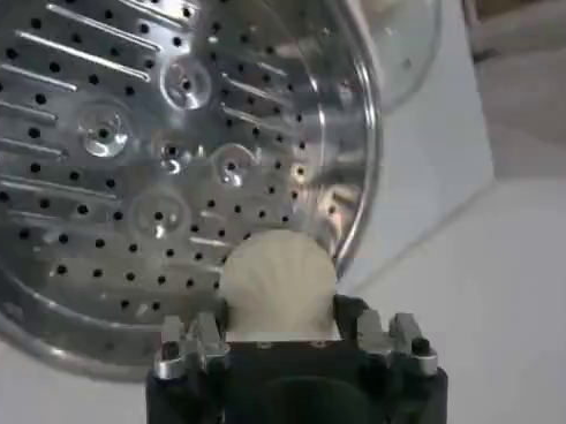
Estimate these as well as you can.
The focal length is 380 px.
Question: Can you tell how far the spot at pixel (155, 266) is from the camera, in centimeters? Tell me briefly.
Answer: Around 29.6 centimetres.

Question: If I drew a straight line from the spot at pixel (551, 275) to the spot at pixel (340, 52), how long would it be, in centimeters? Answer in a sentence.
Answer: It's about 41.8 centimetres.

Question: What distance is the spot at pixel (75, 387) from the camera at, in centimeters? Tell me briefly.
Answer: Depth: 41.1 centimetres.

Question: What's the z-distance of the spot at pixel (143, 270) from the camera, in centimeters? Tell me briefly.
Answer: 29.2 centimetres or so.

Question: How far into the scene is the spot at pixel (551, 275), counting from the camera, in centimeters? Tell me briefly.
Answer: 49.4 centimetres.

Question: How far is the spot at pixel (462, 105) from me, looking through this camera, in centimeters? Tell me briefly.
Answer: 66.8 centimetres, roughly.

